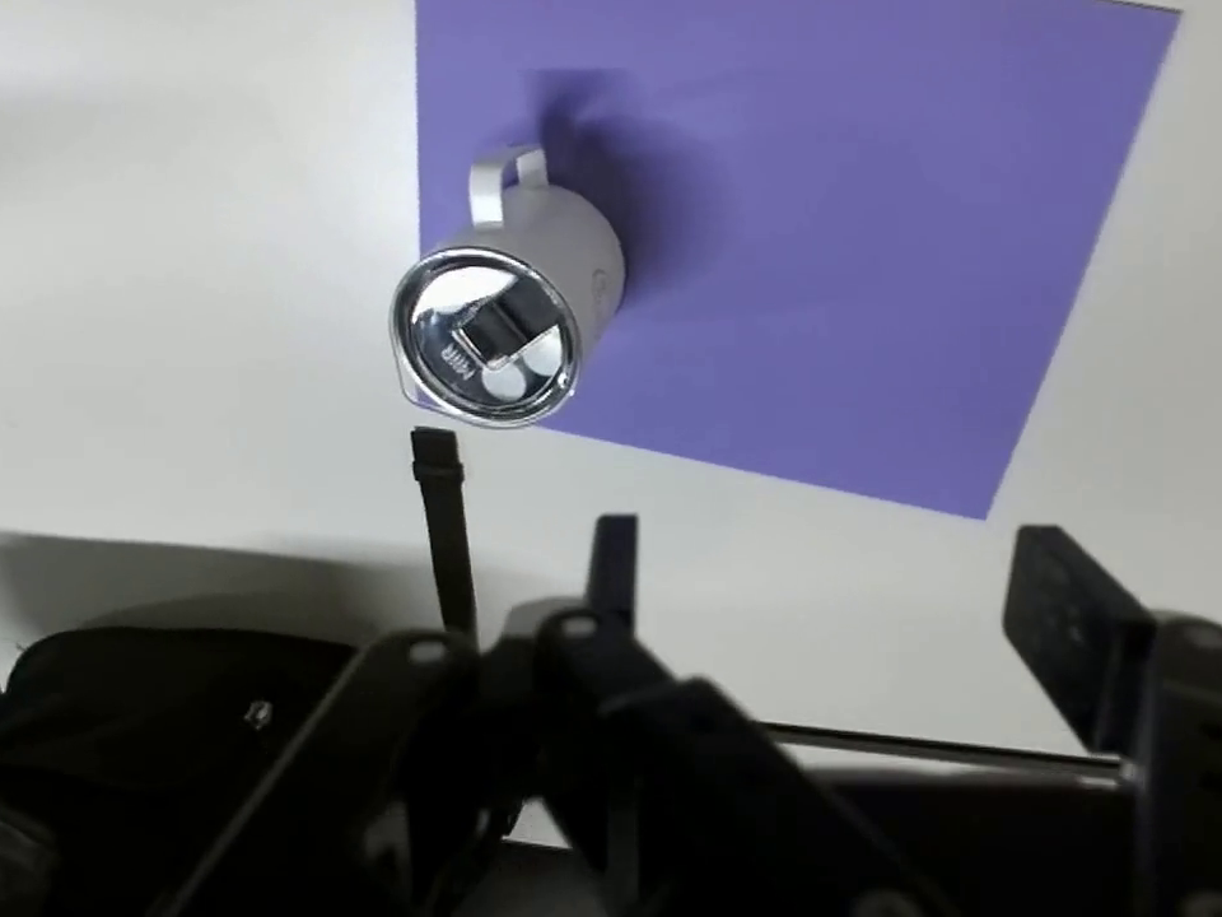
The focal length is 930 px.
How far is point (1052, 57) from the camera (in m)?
0.400
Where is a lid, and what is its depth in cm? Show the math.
Pixel: (481, 316)
Endpoints: (395, 336), (572, 336)
Apparent size = 572 − 395 = 177 px
Real size ≈ 8.0 cm
Distance from the camera = focal length × real size / apparent size = 930 × 8.0 / 177 = 42.0 cm
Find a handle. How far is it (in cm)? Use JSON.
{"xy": [527, 157], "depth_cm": 43.2}
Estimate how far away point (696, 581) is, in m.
0.590
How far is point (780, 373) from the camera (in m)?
0.500
